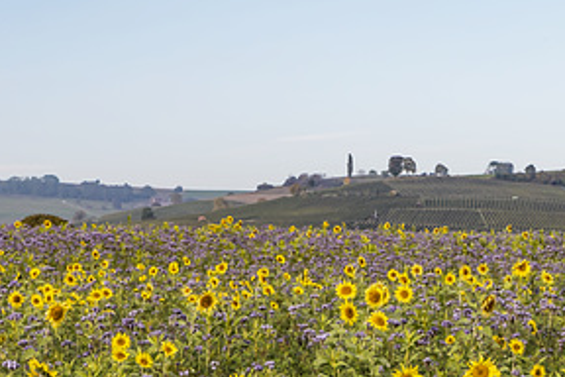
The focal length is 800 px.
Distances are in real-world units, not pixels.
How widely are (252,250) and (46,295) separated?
8.19 metres

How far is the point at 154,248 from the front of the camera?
19957 millimetres

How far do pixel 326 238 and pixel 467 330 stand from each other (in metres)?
11.1

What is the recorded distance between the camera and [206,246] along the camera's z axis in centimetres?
2008

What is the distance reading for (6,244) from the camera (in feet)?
65.5

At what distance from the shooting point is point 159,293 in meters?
13.6

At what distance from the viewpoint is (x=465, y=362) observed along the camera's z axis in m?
9.45

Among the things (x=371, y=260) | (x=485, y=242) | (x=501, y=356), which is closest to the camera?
(x=501, y=356)

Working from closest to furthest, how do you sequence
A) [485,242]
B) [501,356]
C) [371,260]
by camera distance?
[501,356]
[371,260]
[485,242]

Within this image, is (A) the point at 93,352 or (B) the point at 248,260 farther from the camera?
(B) the point at 248,260

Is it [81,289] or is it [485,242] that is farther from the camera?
[485,242]

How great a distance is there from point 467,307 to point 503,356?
3.73ft

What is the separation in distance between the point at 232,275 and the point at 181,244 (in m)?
5.35

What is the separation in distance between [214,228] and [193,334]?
13009 millimetres

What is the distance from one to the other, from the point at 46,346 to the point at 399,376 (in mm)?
5887

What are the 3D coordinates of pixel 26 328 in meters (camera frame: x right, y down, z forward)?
(-3.28, 1.83, 11.22)

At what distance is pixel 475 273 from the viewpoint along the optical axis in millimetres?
14602

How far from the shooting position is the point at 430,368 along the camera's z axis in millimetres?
10106

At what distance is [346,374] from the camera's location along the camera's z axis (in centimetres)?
967

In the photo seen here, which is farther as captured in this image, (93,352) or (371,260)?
(371,260)

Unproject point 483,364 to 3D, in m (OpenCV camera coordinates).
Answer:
(1.56, 1.38, 6.09)

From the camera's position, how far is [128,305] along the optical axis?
1295cm

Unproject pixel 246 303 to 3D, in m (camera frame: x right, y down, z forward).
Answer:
(-0.50, 1.71, 12.20)
